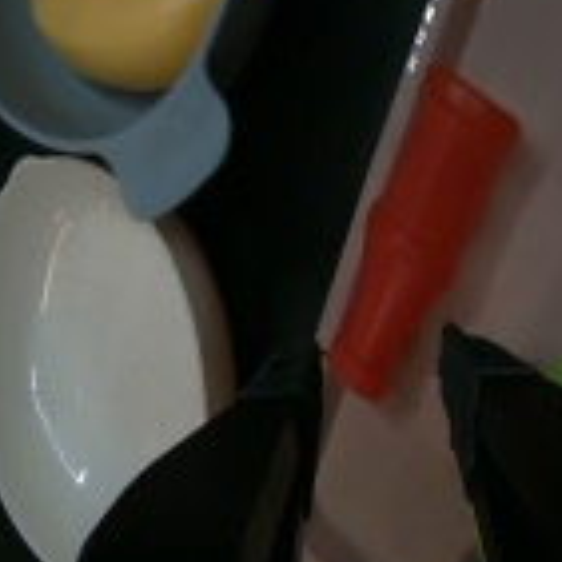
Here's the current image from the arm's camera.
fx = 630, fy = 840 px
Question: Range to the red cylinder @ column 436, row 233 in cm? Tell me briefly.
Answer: 18.7 centimetres, roughly.

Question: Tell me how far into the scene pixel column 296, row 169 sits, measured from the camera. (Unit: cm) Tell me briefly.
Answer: 23.5 centimetres, roughly.

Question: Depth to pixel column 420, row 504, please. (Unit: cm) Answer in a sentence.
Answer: I'd estimate 22.5 centimetres.

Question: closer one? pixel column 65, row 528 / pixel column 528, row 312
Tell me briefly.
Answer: pixel column 528, row 312

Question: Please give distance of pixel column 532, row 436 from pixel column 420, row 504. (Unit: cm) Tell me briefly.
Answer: 14.1 centimetres

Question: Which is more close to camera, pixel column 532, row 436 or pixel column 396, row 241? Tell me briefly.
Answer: Pixel column 532, row 436, I think.

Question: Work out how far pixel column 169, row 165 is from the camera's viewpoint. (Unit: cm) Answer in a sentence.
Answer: I'd estimate 19.1 centimetres.

